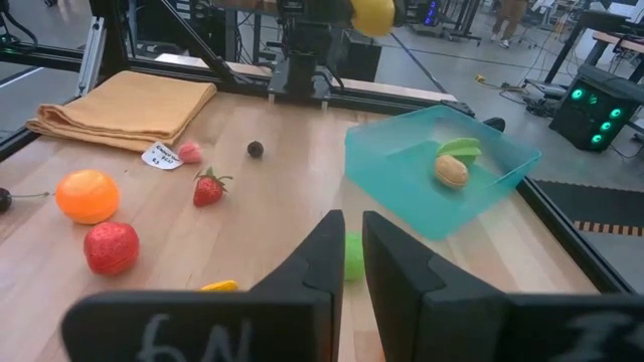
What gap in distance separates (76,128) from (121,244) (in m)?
0.265

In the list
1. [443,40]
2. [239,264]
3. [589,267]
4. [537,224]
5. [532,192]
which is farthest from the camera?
[443,40]

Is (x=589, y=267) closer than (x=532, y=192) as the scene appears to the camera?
Yes

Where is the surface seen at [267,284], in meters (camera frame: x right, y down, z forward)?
(-0.010, 0.020, 0.062)

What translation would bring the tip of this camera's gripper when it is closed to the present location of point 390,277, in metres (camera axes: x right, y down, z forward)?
(0.006, 0.005, -0.032)

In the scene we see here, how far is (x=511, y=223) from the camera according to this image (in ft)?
1.475

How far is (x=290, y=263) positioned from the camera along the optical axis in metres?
0.070

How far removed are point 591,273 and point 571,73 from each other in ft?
13.509

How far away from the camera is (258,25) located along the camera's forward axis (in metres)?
2.872

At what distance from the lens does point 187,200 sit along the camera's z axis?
1.285 ft

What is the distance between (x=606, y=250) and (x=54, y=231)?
2.235 meters

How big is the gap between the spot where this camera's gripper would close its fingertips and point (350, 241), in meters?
0.216

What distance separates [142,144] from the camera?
0.447m

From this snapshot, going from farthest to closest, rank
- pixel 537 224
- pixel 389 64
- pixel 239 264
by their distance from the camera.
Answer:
pixel 389 64
pixel 537 224
pixel 239 264

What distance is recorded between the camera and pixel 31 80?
2.465m

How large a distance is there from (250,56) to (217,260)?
2754 mm

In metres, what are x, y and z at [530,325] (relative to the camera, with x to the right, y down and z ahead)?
(0.022, 0.016, 0.034)

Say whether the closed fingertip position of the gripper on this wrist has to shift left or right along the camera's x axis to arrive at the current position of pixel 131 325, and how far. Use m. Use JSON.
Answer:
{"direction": "left", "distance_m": 0.031}

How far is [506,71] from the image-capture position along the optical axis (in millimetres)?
3840

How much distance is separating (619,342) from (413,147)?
1.876 feet

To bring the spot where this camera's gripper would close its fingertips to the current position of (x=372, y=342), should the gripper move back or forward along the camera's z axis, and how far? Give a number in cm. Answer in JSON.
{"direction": "forward", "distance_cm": 17.0}

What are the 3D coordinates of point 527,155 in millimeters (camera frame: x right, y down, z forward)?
(321, -34, 506)

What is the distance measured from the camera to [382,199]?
0.438 metres

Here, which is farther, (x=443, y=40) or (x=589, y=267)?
(x=443, y=40)

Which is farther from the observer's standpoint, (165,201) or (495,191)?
(495,191)

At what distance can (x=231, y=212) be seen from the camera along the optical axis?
386 mm

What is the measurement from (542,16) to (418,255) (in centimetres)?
520.3
